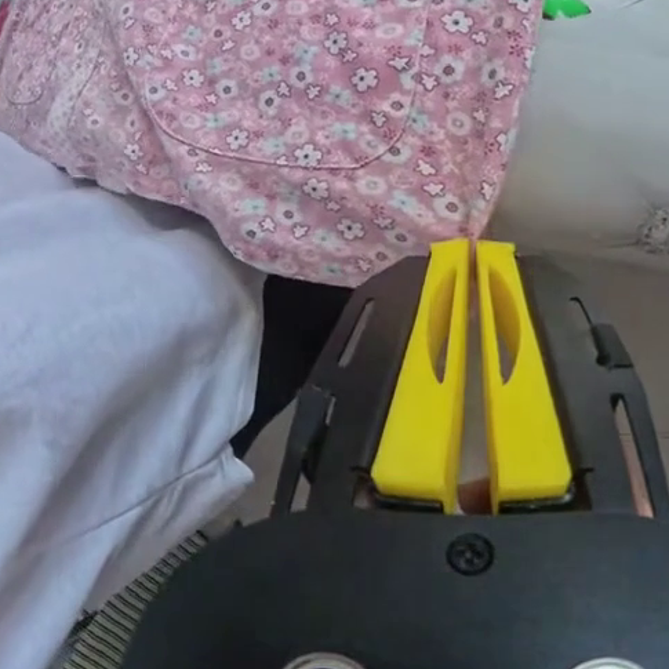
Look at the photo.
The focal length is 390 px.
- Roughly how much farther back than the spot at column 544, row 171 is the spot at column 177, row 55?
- 41 millimetres
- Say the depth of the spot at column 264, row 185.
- 179 millimetres
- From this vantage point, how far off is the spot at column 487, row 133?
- 129 millimetres
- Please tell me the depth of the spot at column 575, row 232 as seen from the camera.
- 148 millimetres
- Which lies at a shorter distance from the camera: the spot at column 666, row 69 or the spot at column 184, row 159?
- the spot at column 666, row 69
